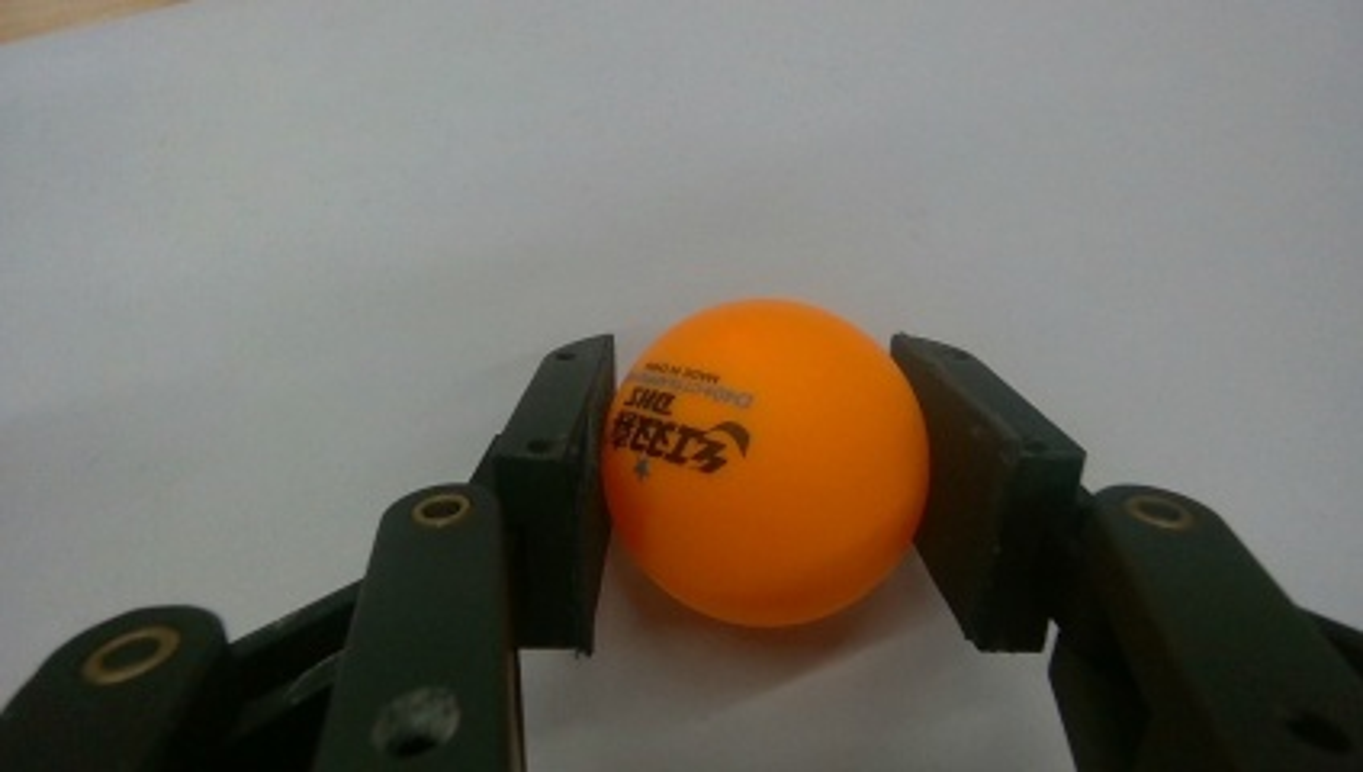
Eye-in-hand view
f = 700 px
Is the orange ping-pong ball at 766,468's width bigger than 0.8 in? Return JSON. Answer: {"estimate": true}
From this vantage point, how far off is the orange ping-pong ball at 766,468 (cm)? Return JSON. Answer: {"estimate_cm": 6}
